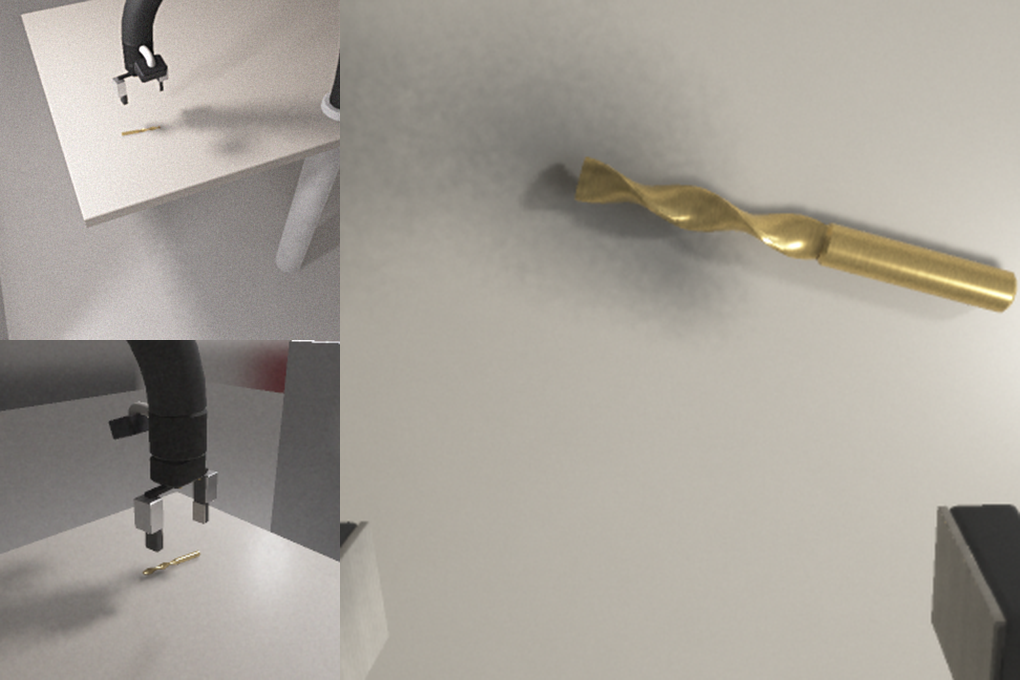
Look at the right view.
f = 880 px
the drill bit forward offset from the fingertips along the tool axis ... 65 millimeters
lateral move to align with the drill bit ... right by 27 millimeters
